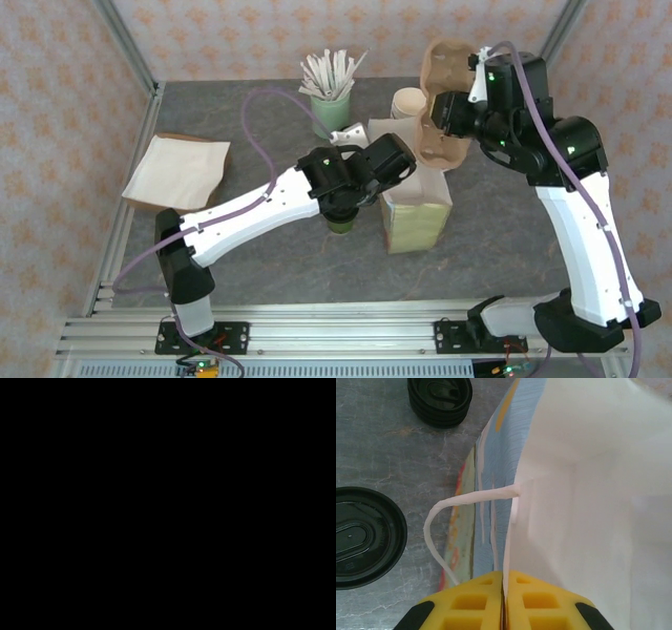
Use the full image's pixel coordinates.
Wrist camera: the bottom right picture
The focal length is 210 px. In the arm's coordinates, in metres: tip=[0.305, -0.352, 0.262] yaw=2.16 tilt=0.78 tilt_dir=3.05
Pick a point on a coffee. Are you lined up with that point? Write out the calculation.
Coffee: pixel (365, 536)
Going straight down, the gripper lands at: (417, 547)
Gap right in the picture ≈ -0.061 m
Gap up in the picture ≈ 0.019 m
Picture right, in the arm's axes = (cos(yaw), sin(yaw)) = (cos(2.16), sin(2.16)) = (-0.556, 0.831)
Picture up, in the arm's axes = (-sin(yaw), cos(yaw)) = (-0.831, -0.556)
Move = gap right × picture right + gap up × picture up = -0.061 × (-0.556, 0.831) + 0.019 × (-0.831, -0.556) = (0.018, -0.061) m
Target = tip + move = (0.305, -0.352) + (0.018, -0.061) = (0.323, -0.413) m
Length of the move = √(0.018² + (-0.061)²) = 0.064 m
Lined up (within 0.02 m)? 0.064 ≥ 0.02, so no
